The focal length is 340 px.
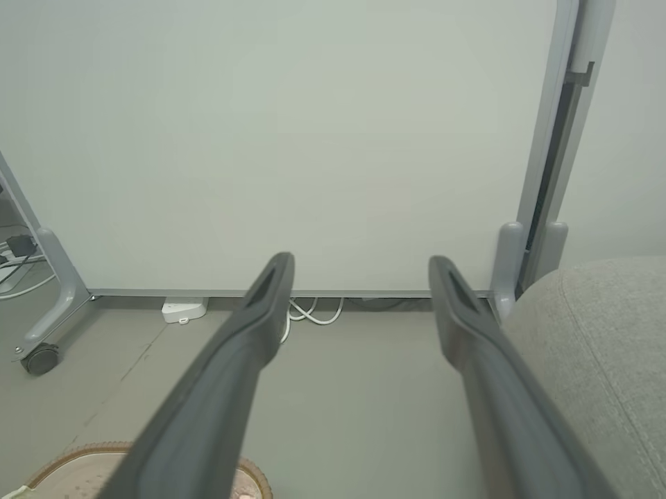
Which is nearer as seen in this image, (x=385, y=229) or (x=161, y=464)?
(x=161, y=464)

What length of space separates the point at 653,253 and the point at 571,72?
393 millimetres

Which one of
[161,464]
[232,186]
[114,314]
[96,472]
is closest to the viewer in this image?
[161,464]

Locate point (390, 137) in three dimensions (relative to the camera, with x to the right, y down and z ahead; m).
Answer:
(0.092, -0.181, 0.542)

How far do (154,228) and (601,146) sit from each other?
2.701 feet

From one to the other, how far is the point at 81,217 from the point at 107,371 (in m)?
0.32

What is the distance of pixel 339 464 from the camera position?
513 mm

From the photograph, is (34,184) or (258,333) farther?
(34,184)

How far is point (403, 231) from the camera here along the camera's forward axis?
24.91 inches

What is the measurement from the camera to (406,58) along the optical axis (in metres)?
0.48

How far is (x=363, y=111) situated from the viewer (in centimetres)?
52.6

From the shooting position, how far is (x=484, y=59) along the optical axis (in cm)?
46.0

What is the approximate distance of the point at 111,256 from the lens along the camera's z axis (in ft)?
2.53

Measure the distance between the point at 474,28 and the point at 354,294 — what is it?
0.52 meters

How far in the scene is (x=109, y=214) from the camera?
70.8 centimetres

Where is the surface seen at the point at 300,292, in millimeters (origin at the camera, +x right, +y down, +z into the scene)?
(-70, 95, 752)

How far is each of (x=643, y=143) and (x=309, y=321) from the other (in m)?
0.70

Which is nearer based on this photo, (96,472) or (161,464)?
(161,464)

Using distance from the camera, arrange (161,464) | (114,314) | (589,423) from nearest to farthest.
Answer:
(161,464)
(589,423)
(114,314)

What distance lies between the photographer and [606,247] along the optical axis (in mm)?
590

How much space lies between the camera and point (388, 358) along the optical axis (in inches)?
26.16

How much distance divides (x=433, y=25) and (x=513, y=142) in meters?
0.21

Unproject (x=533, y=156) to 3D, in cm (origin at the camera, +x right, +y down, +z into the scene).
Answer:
(32.7, -15.3, 52.2)
